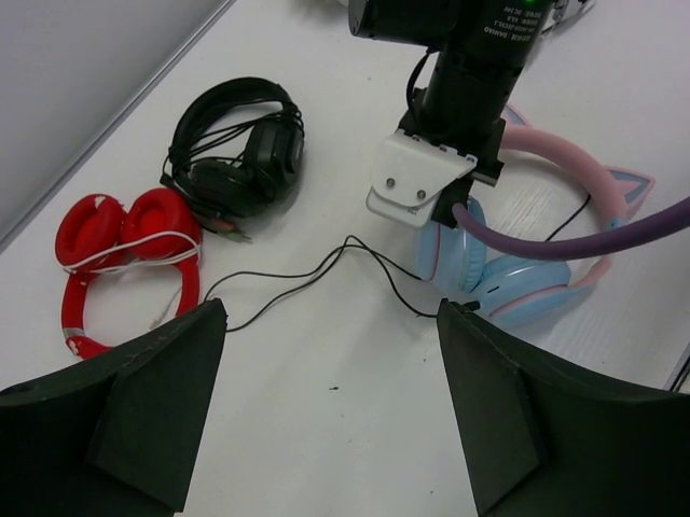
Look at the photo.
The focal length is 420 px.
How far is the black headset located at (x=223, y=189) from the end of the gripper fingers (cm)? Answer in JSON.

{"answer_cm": 32}

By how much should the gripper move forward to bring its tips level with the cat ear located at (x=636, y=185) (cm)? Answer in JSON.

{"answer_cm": 24}

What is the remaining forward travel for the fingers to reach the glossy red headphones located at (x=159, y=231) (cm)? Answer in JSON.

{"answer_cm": 23}

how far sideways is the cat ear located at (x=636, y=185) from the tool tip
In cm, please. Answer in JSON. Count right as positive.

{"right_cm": 29}

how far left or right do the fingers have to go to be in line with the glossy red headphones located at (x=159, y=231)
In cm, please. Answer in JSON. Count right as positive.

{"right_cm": -19}

